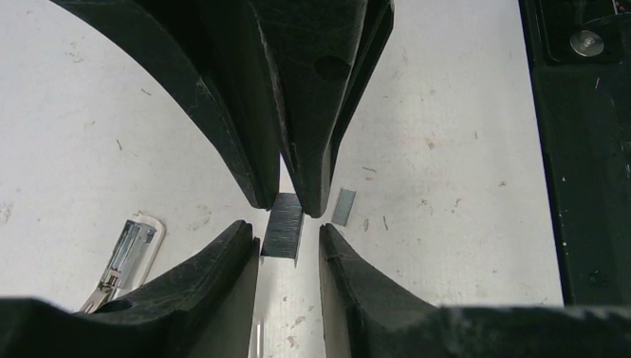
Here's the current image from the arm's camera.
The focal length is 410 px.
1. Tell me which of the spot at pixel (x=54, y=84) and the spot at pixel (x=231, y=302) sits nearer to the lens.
the spot at pixel (x=231, y=302)
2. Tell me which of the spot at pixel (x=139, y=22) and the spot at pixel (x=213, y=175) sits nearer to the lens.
the spot at pixel (x=139, y=22)
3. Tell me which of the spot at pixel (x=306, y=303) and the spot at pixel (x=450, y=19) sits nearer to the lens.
the spot at pixel (x=306, y=303)
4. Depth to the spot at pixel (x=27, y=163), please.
approximately 384 mm
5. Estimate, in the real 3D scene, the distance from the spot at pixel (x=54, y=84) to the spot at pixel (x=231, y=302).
approximately 419 mm
